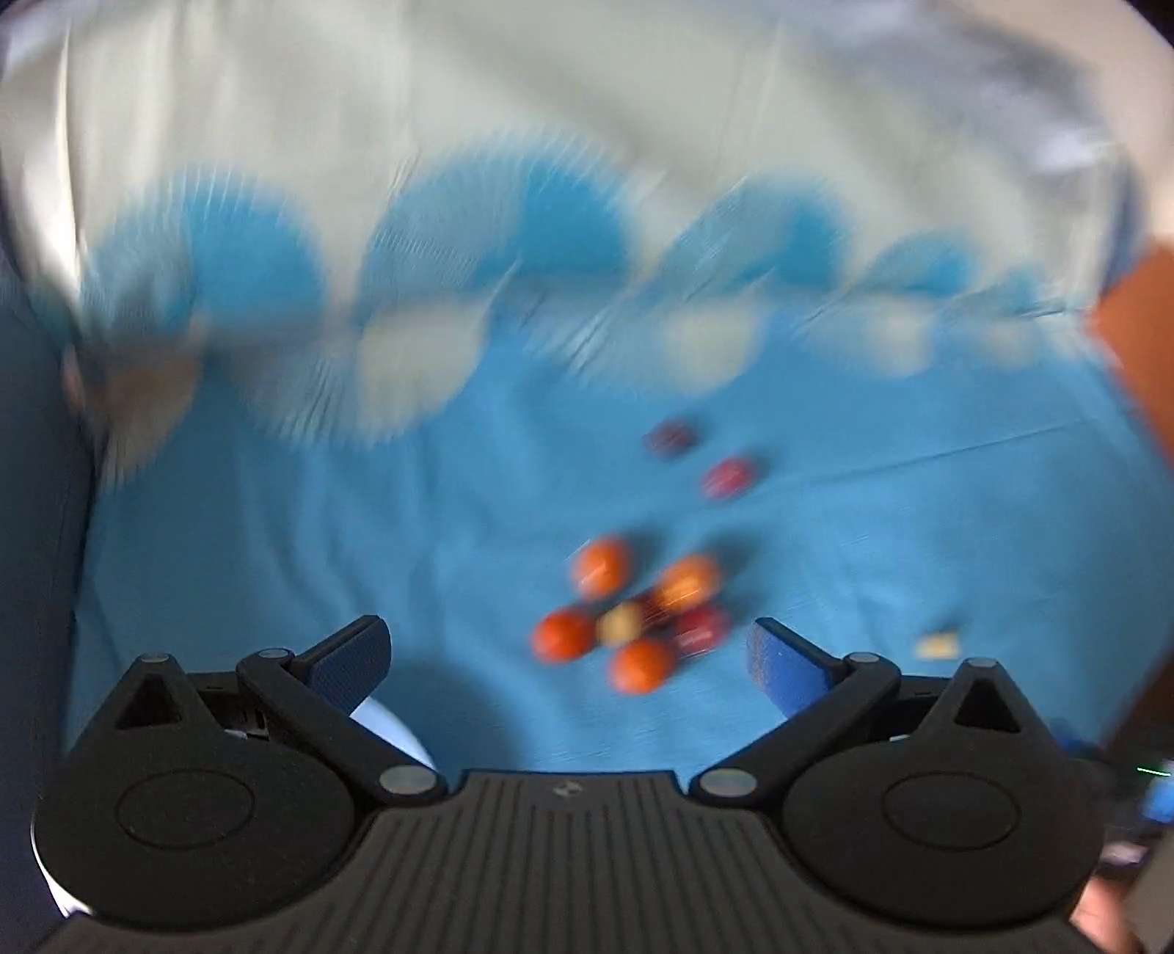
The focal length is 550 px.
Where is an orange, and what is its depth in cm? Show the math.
Location: (642, 667)
Edges: (611, 682), (672, 651)
Apparent size = sqrt((672 - 611)**2 + (682 - 651)**2) = 68 px
Real size ~ 4.7 cm
Depth = focal length * real size / apparent size = 550 * 4.7 / 68 = 38.0 cm
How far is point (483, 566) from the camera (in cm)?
39.8
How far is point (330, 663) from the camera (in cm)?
10.5
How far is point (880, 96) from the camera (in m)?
0.410
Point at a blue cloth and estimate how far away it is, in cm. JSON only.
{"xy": [996, 505], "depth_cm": 49.3}
